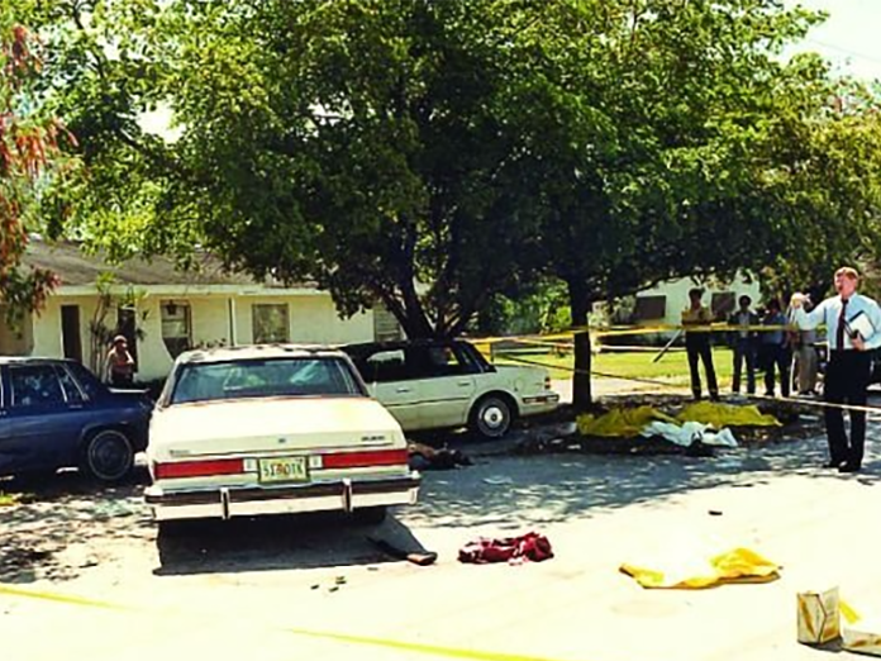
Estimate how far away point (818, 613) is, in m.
5.80
